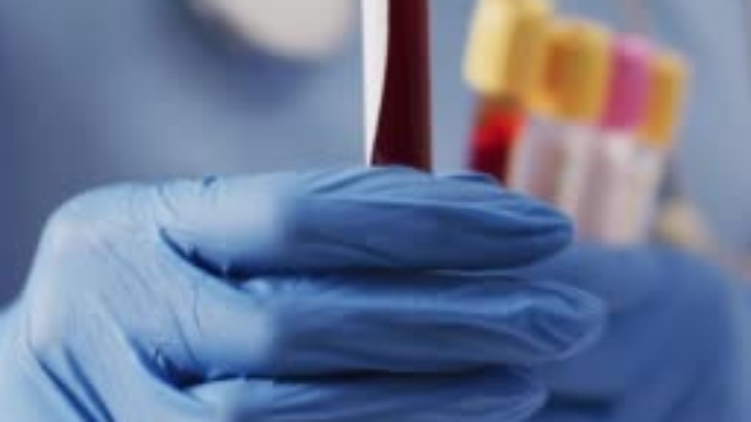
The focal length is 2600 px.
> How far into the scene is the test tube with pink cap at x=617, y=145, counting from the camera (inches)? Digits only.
21.8
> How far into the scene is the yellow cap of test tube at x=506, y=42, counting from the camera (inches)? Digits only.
19.9
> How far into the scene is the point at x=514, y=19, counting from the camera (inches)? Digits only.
19.8
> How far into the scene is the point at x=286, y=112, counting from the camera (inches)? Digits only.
23.4
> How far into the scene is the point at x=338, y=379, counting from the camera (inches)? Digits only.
17.0
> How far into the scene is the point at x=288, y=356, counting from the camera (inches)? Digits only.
16.6
